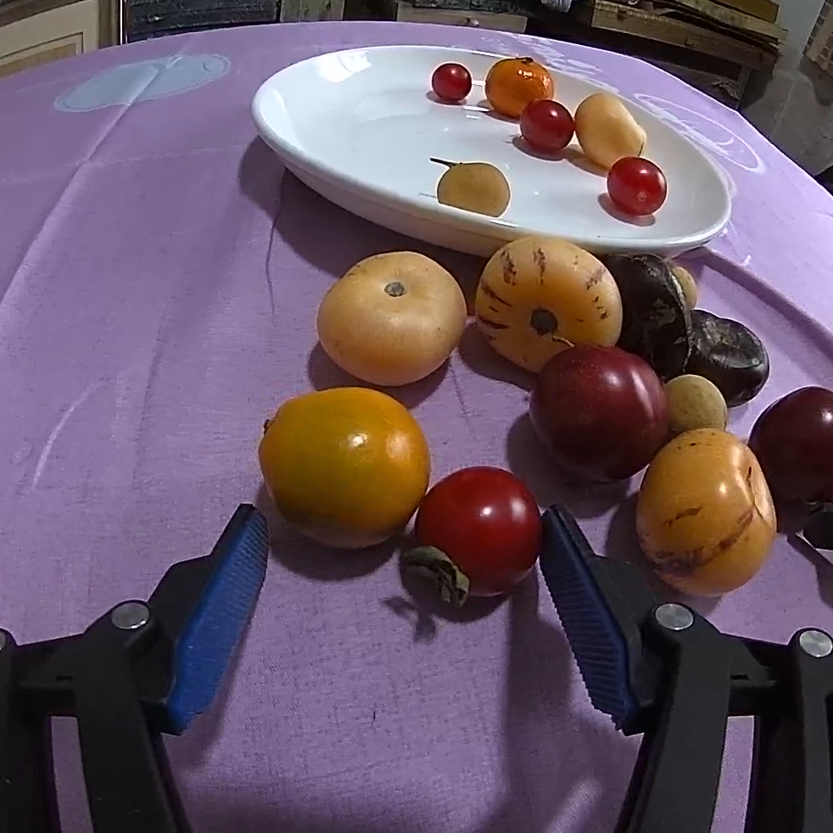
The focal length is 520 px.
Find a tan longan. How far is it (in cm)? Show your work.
Location: (474, 187)
Edge pixels: (441, 177), (511, 195)
Apparent size = √((511 − 441)² + (195 − 177)²) = 72 px
Real size ≈ 2.9 cm
Depth = focal length × real size ÷ apparent size = 520 × 2.9 ÷ 72 = 20.9 cm
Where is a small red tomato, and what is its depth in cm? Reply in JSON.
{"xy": [477, 530], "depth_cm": 10.9}
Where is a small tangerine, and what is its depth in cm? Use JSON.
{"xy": [518, 85], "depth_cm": 29.0}
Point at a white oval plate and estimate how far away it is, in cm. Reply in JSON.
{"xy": [352, 141], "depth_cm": 26.3}
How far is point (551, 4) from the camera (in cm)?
102.2
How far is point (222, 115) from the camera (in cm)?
30.2
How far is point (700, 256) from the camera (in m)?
0.238
